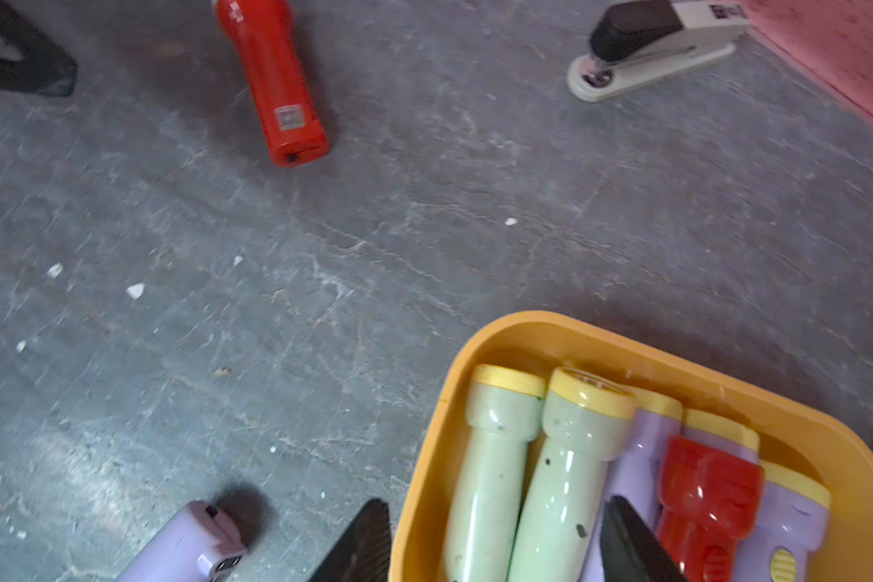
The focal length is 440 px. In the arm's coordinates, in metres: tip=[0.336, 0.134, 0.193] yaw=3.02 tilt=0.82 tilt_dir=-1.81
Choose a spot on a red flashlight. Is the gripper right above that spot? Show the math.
Red flashlight: at (272, 68)
Where the gripper would land: (454, 483)
Offset right in the picture ≈ -0.128 m
Offset up in the picture ≈ 0.233 m
Picture right, in the arm's axes = (cos(yaw), sin(yaw)) = (cos(3.02), sin(3.02)) = (-0.993, 0.121)
Picture up, in the arm's axes = (-sin(yaw), cos(yaw)) = (-0.121, -0.993)
Move = offset right × picture right + offset up × picture up = -0.128 × (-0.993, 0.121) + 0.233 × (-0.121, -0.993) = (0.099, -0.247) m
New position = tip + move = (0.336, 0.134) + (0.099, -0.247) = (0.435, -0.113) m
Distance to move = √(0.099² + (-0.247)²) = 0.266 m
Lined up (within 0.02 m)? 0.266 ≥ 0.02, so no
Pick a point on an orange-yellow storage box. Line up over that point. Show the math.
Orange-yellow storage box: at (547, 331)
Where the gripper would land: (454, 483)
Offset right in the picture ≈ 0.046 m
Offset up in the picture ≈ 0.072 m
Picture right, in the arm's axes = (cos(yaw), sin(yaw)) = (cos(3.02), sin(3.02)) = (-0.993, 0.121)
Picture up, in the arm's axes = (-sin(yaw), cos(yaw)) = (-0.121, -0.993)
Move = offset right × picture right + offset up × picture up = 0.046 × (-0.993, 0.121) + 0.072 × (-0.121, -0.993) = (-0.054, -0.066) m
New position = tip + move = (0.336, 0.134) + (-0.054, -0.066) = (0.282, 0.068) m
Distance to move = √((-0.054)² + (-0.066)²) = 0.085 m
Lined up to begin with (within 0.02 m)? 0.085 ≥ 0.02, so no
